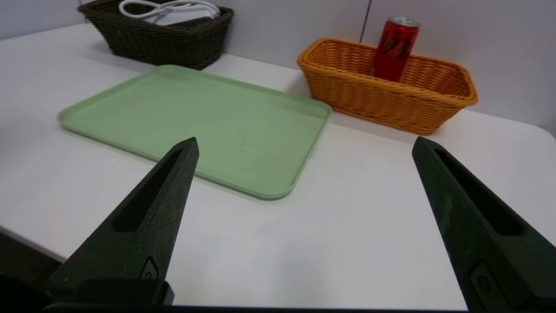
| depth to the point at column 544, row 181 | 0.418 m |
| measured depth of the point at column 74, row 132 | 0.415 m |
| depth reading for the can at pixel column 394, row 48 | 0.470 m |
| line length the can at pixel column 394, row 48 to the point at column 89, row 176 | 0.490 m |
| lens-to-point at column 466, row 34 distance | 0.522 m |
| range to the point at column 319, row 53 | 0.580 m |
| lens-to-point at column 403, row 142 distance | 0.467 m |
